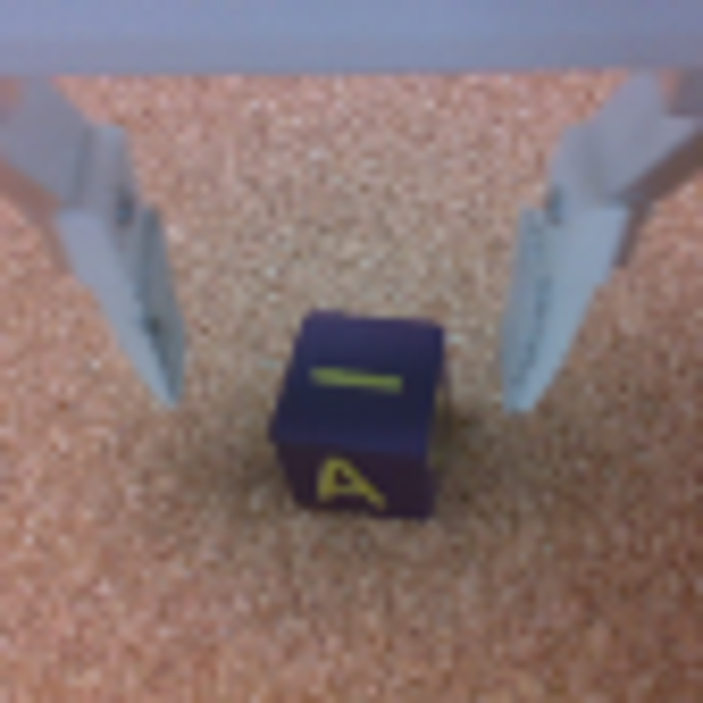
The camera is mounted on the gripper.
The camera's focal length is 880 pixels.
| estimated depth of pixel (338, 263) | 25.4cm |
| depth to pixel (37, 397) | 24.0cm |
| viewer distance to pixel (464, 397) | 22.4cm |
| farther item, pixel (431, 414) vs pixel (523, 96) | pixel (523, 96) |
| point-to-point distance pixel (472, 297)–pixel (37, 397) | 12.1cm |
